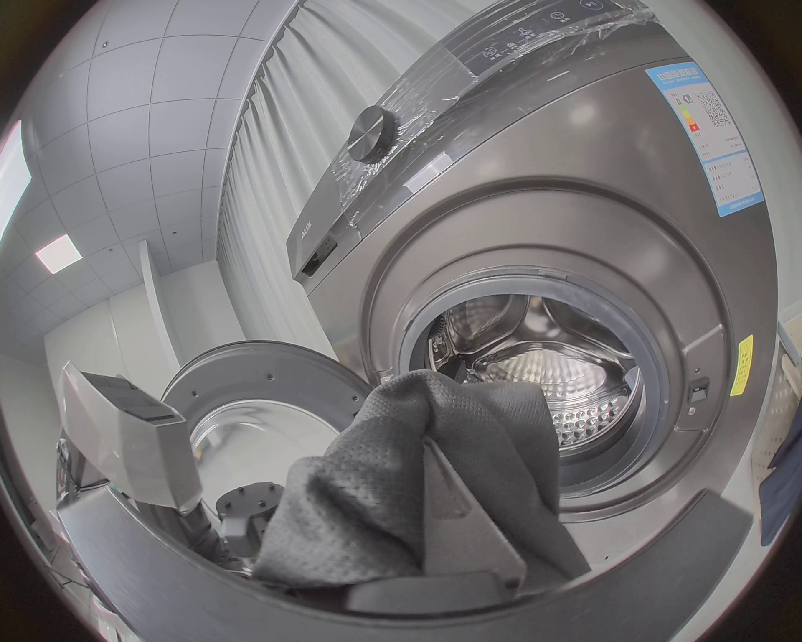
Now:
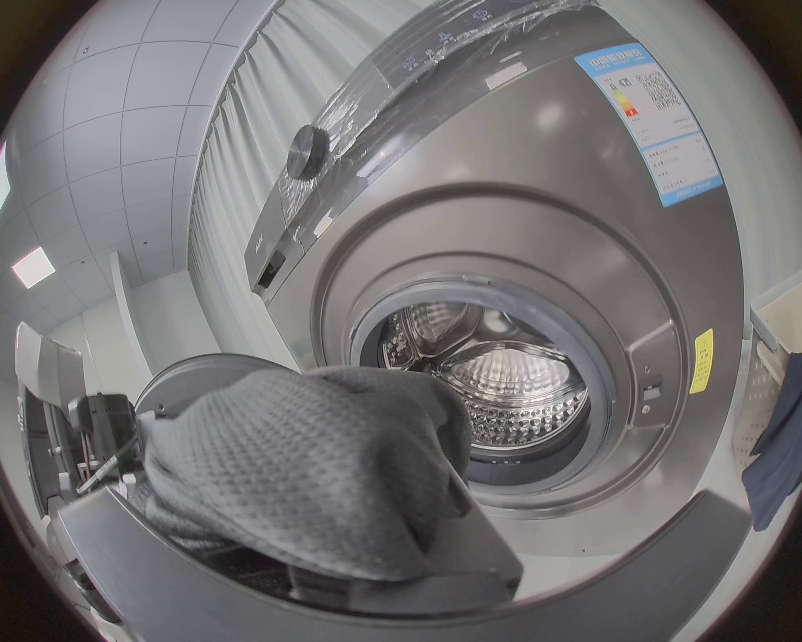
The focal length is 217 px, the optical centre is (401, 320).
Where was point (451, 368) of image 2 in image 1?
[486, 367]
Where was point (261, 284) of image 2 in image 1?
[305, 271]
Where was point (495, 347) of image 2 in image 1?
[531, 347]
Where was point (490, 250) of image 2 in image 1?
[566, 245]
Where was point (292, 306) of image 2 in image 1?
[339, 294]
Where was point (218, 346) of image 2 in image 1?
[243, 333]
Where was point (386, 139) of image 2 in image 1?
[464, 125]
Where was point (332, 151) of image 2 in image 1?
[403, 134]
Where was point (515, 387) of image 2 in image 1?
[548, 390]
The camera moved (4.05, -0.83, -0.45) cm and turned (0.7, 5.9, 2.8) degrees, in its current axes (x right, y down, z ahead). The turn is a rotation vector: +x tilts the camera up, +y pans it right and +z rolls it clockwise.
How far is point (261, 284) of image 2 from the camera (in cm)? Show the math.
Same point in image 1: (305, 271)
Lens distortion: too large to triangulate
Depth: about 34.3 cm
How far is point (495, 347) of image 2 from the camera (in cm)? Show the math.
Same point in image 1: (531, 347)
Lens distortion: too large to triangulate
Depth: about 49.5 cm
